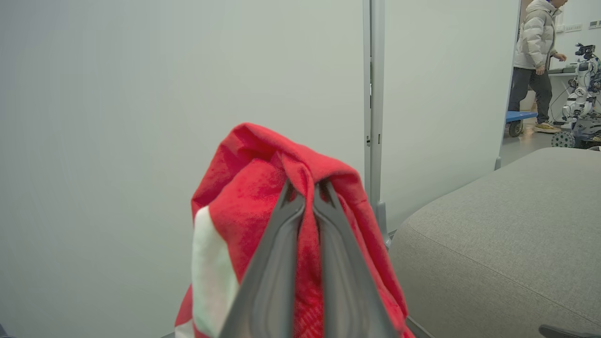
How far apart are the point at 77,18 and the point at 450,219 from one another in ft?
2.694

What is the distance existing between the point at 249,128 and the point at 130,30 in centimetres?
46.5

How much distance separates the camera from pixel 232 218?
0.304 feet

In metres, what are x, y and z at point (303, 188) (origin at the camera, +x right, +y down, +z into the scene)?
(0.001, 0.010, 0.085)

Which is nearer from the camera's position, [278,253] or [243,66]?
[278,253]

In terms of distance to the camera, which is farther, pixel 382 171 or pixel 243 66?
pixel 382 171

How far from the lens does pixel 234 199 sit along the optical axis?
0.321 feet

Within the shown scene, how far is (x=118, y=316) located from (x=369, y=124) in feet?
2.766

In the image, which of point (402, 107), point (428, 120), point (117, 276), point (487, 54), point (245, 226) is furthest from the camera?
point (487, 54)

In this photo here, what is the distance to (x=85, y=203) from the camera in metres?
0.429

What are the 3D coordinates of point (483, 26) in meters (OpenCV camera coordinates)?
(0.765, -0.572, 0.924)

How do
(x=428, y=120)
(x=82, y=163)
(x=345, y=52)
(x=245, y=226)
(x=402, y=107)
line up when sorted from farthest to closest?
(x=428, y=120), (x=402, y=107), (x=345, y=52), (x=82, y=163), (x=245, y=226)

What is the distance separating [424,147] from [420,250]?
53.3 cm

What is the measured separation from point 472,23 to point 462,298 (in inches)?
39.75

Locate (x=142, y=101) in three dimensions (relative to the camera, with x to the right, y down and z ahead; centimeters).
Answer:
(-31.0, -11.8, 43.9)

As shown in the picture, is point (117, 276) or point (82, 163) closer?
point (82, 163)

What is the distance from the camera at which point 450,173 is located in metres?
1.047

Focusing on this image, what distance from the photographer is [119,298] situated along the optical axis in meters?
0.494

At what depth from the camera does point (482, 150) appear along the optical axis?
1143mm

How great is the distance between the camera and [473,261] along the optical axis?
16.52 inches

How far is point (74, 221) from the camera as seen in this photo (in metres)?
0.427

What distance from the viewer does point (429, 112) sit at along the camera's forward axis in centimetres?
87.7

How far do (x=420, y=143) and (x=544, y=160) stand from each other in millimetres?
419
